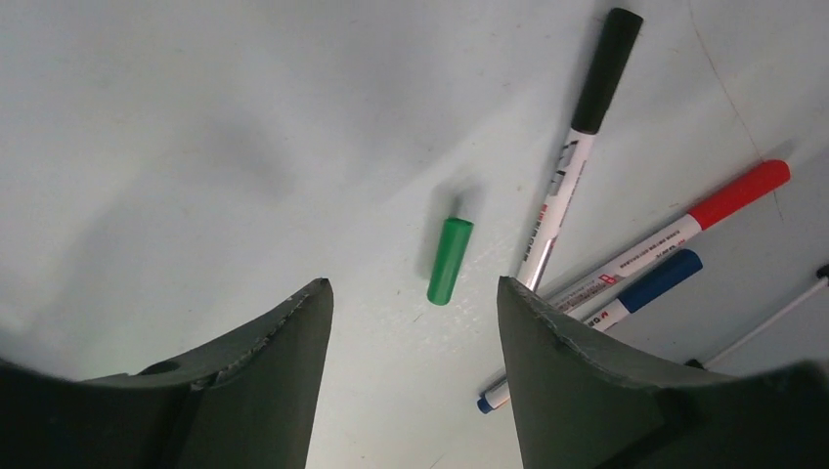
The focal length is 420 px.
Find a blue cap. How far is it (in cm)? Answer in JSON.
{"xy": [683, 264], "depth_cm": 20.5}
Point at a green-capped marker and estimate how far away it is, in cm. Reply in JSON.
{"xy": [456, 234], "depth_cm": 17.1}
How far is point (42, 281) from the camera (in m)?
0.164
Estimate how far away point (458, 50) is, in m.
0.143
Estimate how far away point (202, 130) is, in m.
0.144
